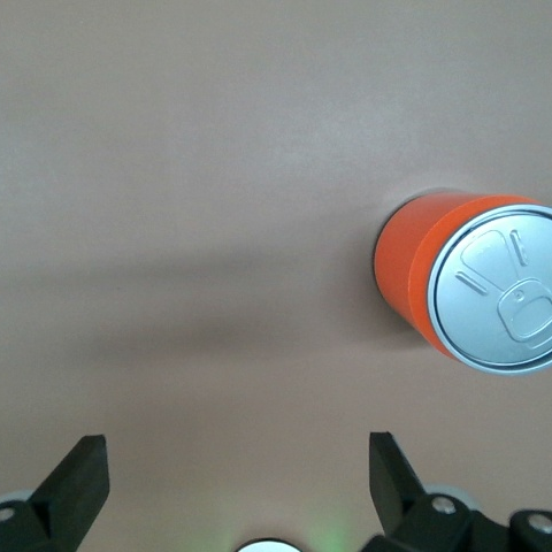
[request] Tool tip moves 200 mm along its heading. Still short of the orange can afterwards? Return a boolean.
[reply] True
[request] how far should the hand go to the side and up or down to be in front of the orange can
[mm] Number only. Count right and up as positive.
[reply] +226, +32
